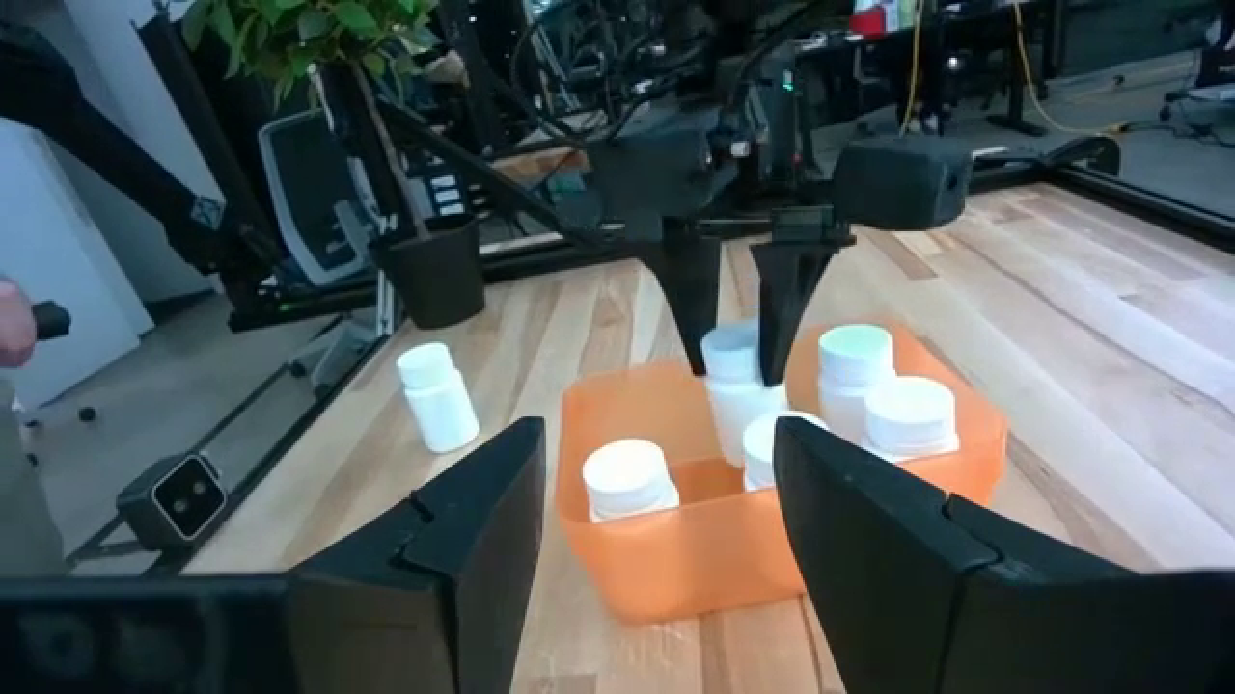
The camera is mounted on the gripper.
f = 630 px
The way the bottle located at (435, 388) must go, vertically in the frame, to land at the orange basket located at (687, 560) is down.
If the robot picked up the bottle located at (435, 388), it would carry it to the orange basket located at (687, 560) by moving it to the right in the frame.
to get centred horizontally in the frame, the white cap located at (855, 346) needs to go left.
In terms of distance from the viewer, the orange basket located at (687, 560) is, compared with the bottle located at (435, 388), closer.
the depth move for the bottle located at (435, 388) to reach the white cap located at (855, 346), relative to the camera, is closer
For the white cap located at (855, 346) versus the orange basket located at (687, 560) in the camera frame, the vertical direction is up.
